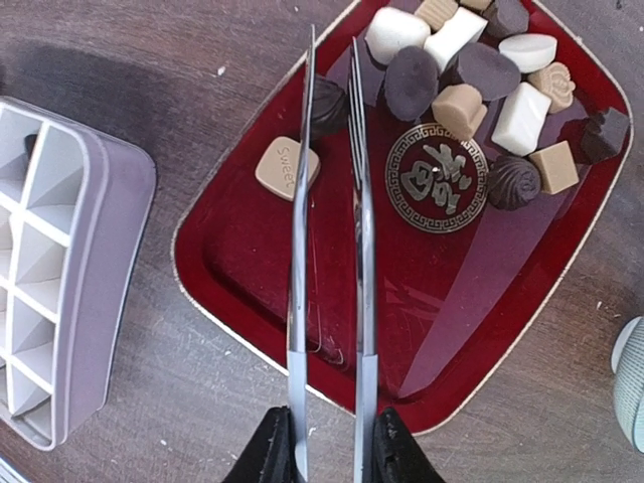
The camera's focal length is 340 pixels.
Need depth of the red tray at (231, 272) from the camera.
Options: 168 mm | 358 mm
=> 168 mm
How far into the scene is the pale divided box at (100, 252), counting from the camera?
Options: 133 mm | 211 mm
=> 133 mm
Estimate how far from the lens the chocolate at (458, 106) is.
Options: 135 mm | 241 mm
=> 135 mm
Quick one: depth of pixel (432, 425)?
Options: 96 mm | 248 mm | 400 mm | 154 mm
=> 154 mm
